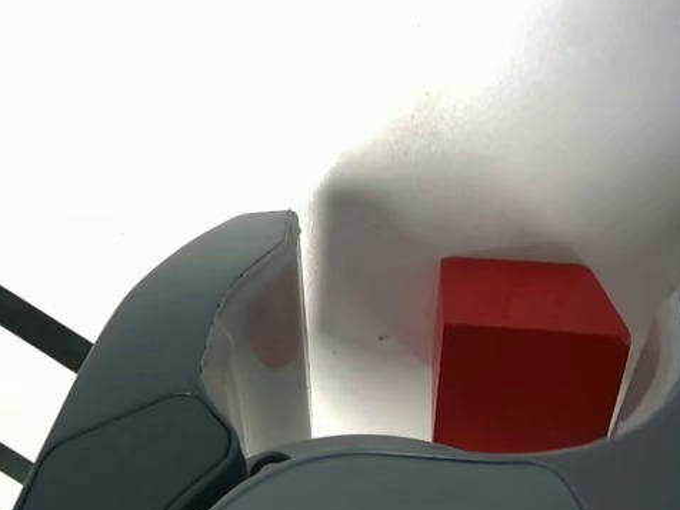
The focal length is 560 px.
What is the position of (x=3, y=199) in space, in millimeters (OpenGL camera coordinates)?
(-116, 19, -183)

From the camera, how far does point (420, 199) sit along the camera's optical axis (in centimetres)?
16.0

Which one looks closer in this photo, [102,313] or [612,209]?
[612,209]

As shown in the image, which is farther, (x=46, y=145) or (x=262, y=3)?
(x=46, y=145)

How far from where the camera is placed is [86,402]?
0.07m

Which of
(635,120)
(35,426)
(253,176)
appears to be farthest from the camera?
(35,426)

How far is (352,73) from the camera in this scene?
0.15m

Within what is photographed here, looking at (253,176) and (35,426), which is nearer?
(253,176)

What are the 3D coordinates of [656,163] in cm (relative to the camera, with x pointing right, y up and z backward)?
(7.9, 2.3, -14.8)

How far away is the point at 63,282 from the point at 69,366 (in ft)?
0.12

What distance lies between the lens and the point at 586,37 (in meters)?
0.14

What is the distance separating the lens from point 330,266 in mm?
173

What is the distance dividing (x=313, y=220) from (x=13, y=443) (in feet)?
0.57

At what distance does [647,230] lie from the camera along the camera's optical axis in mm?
154

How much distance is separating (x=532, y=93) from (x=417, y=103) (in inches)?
1.11

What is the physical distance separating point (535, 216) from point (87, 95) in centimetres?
13.5

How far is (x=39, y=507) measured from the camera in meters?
0.06

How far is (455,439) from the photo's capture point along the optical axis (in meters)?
0.14

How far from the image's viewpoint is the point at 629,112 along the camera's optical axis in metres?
0.14

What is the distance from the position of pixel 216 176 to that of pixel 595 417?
12.0 centimetres

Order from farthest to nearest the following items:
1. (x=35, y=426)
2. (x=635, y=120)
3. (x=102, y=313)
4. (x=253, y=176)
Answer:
(x=35, y=426) → (x=102, y=313) → (x=253, y=176) → (x=635, y=120)

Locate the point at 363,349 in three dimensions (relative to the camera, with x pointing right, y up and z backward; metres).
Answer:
(0.007, -0.031, -0.182)

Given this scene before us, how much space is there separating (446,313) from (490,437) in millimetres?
34
